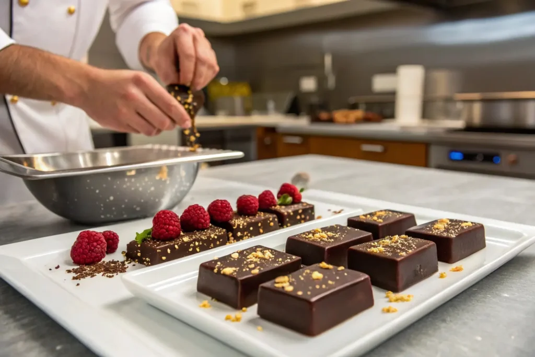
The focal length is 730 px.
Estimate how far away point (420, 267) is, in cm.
44.1
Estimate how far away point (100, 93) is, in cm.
58.6
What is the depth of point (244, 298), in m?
0.41
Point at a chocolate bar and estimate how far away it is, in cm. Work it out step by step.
Pixel: (315, 298)
Endpoints: (258, 307), (371, 289)
Size in pixels = sqrt((371 - 258)^2 + (307 - 289)^2) = 114 px
Real size: about 6.1 cm
Distance = focal length * real size / size in pixels = 730 * 6.1 / 114 = 39.1 cm
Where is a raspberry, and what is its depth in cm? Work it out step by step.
Pixel: (88, 248)
Endpoints: (72, 262), (103, 235)
Size in pixels = sqrt((103 - 72)^2 + (262 - 235)^2) = 41 px
Real size: about 2.6 cm
Distance = focal length * real size / size in pixels = 730 * 2.6 / 41 = 46.3 cm
